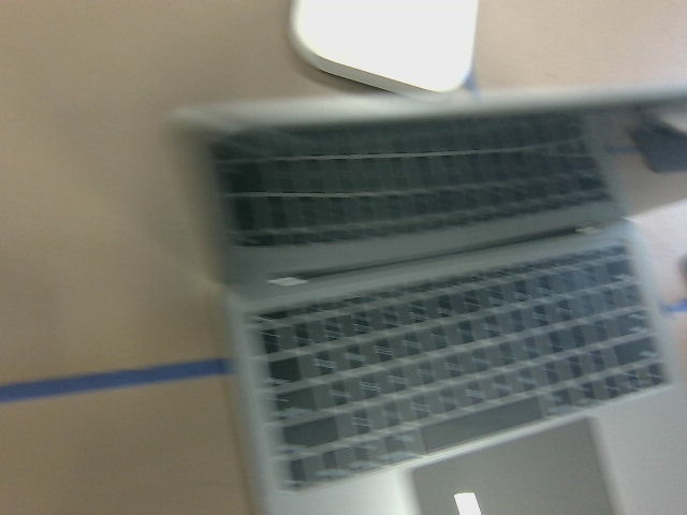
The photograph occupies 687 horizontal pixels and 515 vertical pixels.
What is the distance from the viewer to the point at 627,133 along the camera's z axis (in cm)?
21.8

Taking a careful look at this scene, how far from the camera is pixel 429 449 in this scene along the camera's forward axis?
30.4cm

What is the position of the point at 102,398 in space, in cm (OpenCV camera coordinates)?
(-13.3, 7.6, 27.4)

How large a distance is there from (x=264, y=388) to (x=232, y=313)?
48 millimetres

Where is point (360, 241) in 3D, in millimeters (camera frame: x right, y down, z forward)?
(10, -12, 320)

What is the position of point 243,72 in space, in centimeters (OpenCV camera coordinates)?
(-6.7, -12.5, 33.2)

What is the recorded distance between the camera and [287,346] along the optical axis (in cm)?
29.8

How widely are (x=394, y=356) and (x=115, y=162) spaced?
20.7 centimetres

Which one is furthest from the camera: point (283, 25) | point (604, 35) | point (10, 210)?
point (604, 35)

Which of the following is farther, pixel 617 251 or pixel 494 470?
pixel 617 251

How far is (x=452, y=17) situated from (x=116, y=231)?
0.895ft

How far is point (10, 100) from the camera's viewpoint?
0.29m

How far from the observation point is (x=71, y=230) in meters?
0.29

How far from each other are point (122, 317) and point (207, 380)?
0.06 metres

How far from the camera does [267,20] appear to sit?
344mm

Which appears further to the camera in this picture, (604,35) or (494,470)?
(604,35)

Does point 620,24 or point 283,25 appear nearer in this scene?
point 283,25

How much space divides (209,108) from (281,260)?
11.0cm

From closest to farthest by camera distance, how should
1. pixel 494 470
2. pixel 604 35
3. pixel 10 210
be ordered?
pixel 10 210 < pixel 494 470 < pixel 604 35

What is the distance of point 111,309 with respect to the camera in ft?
0.93

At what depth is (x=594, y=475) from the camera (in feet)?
1.07

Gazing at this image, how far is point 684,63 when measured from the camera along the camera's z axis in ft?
1.40

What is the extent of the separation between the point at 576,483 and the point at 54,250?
0.35 m
